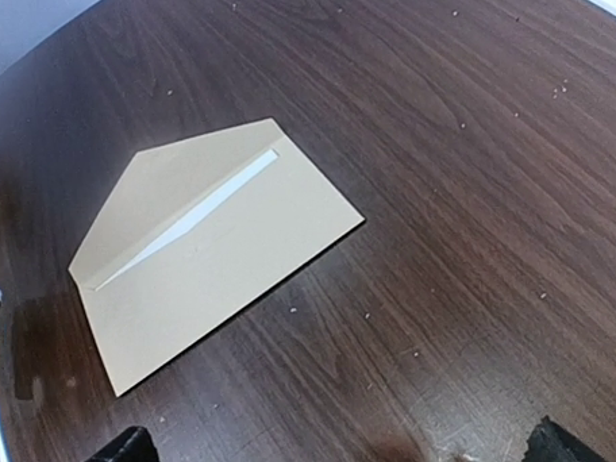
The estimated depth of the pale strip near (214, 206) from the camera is 358 millimeters.
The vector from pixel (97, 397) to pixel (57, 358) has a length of 58 millimeters.
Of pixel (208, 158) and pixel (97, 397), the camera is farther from pixel (208, 158).
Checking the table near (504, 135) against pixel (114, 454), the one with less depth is pixel (114, 454).
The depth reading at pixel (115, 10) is 605 millimeters.
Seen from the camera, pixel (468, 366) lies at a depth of 254 millimeters.
